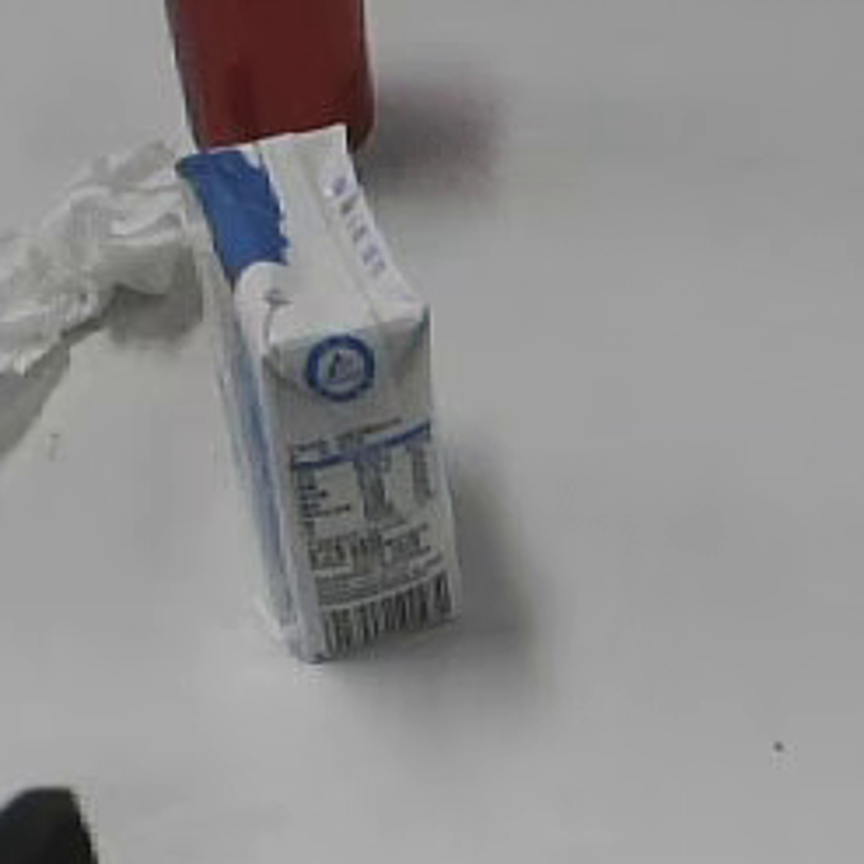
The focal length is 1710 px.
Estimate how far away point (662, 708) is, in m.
0.39
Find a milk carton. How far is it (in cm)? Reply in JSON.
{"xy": [327, 334], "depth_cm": 32.3}
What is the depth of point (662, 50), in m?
0.54
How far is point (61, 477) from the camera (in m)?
0.43
